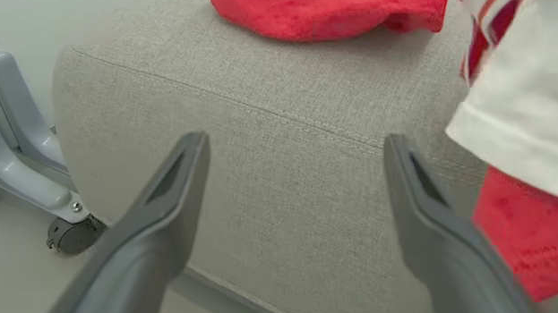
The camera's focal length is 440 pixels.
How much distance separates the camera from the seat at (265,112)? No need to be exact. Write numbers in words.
three hundred forty-two millimetres

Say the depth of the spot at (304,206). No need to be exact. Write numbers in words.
three hundred thirty-five millimetres

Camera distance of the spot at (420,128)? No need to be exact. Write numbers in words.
three hundred three millimetres

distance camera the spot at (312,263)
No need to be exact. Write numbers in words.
three hundred fifty-eight millimetres

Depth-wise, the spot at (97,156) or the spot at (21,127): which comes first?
the spot at (97,156)

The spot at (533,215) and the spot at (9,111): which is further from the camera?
the spot at (9,111)

